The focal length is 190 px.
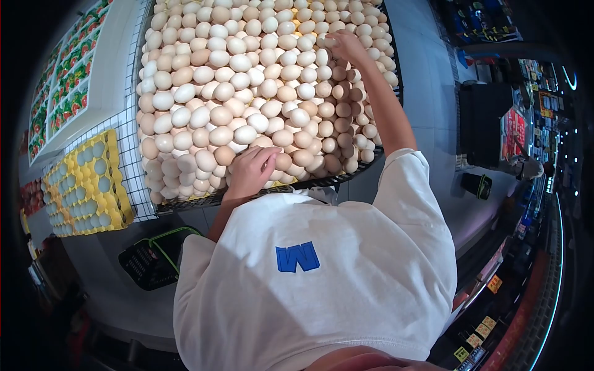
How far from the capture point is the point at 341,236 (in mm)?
253

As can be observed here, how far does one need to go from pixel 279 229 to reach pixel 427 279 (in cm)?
22.4

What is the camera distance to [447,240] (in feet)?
0.605

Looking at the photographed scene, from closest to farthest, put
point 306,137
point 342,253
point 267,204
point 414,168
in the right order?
1. point 342,253
2. point 414,168
3. point 267,204
4. point 306,137

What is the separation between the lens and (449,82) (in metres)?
1.522

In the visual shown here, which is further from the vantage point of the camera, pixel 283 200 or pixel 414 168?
pixel 283 200

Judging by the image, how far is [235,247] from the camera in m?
0.234

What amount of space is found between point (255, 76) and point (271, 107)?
0.088 meters

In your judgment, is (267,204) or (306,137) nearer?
(267,204)

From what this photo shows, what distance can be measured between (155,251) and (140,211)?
0.835 meters

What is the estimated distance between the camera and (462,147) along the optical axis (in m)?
1.935

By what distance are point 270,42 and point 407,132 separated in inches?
15.49

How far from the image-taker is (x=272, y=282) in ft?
0.640

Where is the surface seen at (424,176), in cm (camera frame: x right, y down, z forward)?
(19.1, -2.2, 26.3)

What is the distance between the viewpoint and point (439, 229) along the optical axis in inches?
7.74

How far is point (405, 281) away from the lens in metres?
0.166

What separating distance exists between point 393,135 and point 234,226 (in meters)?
0.318

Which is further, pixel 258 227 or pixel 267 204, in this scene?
pixel 267 204

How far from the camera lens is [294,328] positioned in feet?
0.494

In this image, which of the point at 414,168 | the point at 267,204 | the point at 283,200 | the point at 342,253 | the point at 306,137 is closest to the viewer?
the point at 342,253

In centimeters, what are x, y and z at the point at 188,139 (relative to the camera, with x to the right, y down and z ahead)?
(-24.6, -10.4, 33.2)

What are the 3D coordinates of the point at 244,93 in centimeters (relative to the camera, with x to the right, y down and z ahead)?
(-14.4, -22.3, 38.2)

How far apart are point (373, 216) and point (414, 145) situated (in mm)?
174
